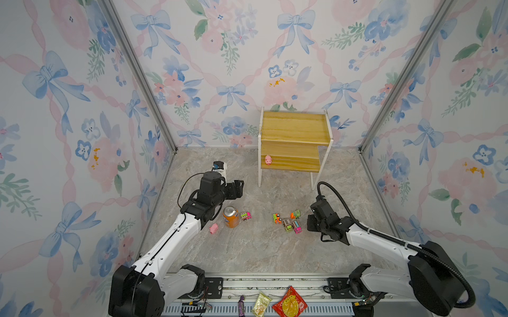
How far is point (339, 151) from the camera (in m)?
1.22
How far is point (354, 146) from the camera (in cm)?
127.1
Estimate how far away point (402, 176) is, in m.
0.95
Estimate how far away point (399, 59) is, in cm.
86.0
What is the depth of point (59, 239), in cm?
52.7
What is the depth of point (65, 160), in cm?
54.0
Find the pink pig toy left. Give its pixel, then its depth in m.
(214, 227), 0.901 m
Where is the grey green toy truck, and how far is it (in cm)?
(288, 225), 88.8 cm
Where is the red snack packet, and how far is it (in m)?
(290, 300), 0.717 m
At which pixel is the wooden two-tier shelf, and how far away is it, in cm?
(300, 141), 79.7 cm
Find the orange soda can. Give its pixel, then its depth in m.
(230, 216), 0.836 m
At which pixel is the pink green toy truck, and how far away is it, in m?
(245, 215), 0.917 m
